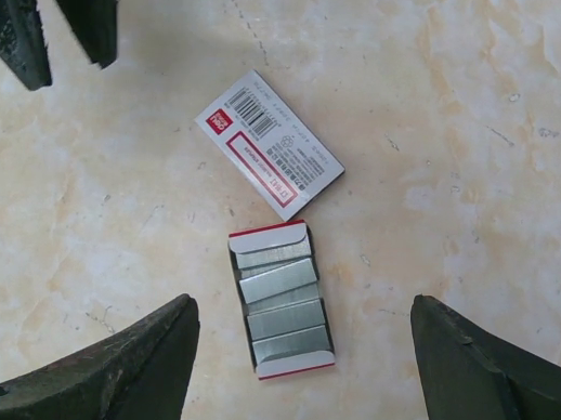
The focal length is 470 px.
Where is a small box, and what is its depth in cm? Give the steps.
Pixel: (247, 120)
Opposite edges: (224, 94), (316, 196)
Apparent size = √((316 - 224)² + (196 - 94)²) = 137 px
Real size ≈ 6.8 cm
Depth = focal length × real size / apparent size = 470 × 6.8 / 137 = 23.3 cm
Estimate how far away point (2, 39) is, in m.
0.153
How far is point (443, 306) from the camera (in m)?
0.133
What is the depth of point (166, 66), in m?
0.242
